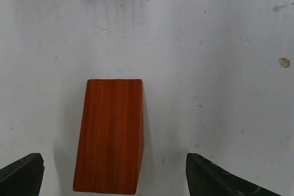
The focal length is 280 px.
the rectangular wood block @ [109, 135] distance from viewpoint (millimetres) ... 132
